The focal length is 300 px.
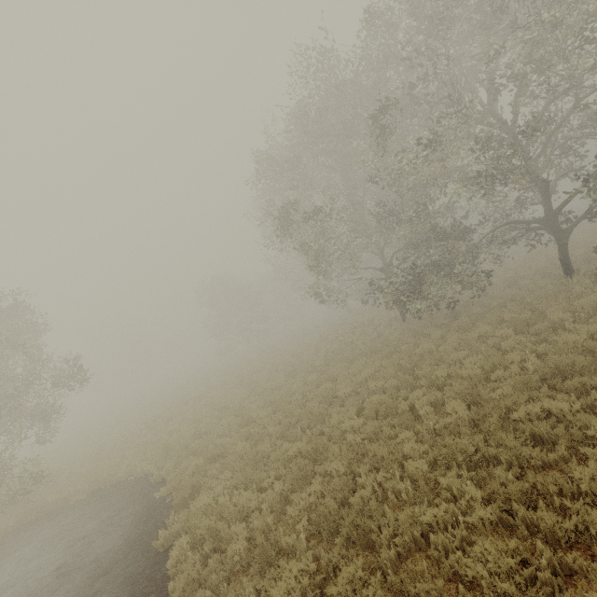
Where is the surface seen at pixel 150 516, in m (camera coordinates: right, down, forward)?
(-4.71, 6.93, 9.50)

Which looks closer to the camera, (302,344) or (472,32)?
(472,32)

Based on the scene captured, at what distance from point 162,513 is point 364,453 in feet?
22.0

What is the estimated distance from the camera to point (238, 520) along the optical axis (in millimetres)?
6984

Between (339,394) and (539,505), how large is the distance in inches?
296

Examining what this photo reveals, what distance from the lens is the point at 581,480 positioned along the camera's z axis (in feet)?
14.1

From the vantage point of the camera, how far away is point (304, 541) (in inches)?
219

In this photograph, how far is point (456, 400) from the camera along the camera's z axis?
26.6ft

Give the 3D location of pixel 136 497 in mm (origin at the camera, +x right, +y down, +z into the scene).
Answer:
(-6129, 7542, 11305)

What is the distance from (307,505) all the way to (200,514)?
2873 millimetres

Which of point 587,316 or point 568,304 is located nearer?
point 587,316

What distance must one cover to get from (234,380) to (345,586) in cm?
1992

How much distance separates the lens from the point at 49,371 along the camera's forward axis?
18.1 metres

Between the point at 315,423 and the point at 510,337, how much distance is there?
303 inches

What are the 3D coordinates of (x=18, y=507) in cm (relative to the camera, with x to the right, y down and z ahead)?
(-1316, 983, 1402)

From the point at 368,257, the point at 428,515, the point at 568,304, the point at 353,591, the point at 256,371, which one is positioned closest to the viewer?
the point at 353,591

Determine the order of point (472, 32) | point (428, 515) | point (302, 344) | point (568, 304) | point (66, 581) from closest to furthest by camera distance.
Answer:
point (428, 515), point (66, 581), point (568, 304), point (472, 32), point (302, 344)

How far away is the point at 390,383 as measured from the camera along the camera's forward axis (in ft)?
35.3

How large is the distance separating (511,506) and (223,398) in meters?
17.6

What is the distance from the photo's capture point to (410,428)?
748 cm

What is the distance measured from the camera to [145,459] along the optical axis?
15.0 m

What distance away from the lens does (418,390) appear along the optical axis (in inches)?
371

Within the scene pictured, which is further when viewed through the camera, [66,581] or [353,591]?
[66,581]
